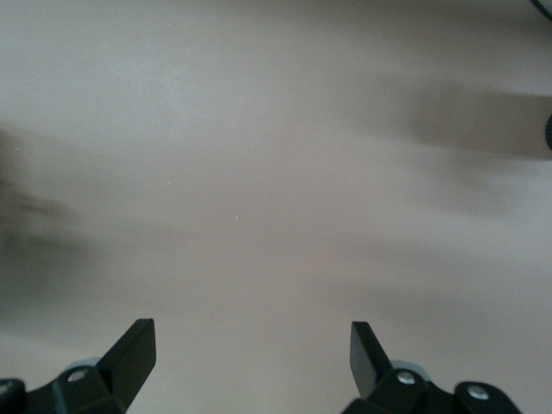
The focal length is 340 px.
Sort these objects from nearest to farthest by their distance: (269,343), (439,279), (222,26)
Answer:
(222,26), (439,279), (269,343)

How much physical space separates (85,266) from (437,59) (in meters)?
0.693

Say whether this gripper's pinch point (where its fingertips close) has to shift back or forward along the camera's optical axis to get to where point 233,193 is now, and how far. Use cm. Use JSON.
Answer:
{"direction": "forward", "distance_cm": 40.2}

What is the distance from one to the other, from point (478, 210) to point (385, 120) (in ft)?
0.696

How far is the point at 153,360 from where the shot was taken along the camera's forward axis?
152mm

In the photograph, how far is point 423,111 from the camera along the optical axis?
524 millimetres

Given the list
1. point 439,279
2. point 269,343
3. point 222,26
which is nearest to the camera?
point 222,26

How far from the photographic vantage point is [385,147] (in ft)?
1.762

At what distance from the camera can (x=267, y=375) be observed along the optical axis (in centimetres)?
61.3

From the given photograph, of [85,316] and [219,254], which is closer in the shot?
[219,254]

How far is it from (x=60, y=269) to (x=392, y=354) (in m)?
0.621

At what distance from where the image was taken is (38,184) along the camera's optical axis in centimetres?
58.9

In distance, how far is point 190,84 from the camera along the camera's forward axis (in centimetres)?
54.4

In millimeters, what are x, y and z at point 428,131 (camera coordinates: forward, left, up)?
(528, -239, 122)

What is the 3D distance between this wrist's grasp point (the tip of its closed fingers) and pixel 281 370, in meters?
0.505

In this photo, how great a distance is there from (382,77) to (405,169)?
150 mm

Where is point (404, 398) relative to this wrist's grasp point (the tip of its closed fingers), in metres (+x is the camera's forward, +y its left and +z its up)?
(-0.069, -0.047, 0.005)

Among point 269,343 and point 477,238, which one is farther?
point 269,343

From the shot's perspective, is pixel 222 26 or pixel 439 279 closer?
pixel 222 26

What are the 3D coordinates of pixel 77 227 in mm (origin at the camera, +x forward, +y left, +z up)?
(596, 362, -34)

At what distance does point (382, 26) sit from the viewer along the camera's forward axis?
1.673ft

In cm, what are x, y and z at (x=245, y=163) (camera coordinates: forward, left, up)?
(55.7, 5.5, 7.5)

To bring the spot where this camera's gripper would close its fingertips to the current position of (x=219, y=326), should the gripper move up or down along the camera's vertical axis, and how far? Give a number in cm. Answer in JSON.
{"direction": "down", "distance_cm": 15.5}

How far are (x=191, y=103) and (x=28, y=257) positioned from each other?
1.380 ft

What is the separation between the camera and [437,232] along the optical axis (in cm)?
55.1

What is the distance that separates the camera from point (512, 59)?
50.4 centimetres

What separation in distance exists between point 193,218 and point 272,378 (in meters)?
0.328
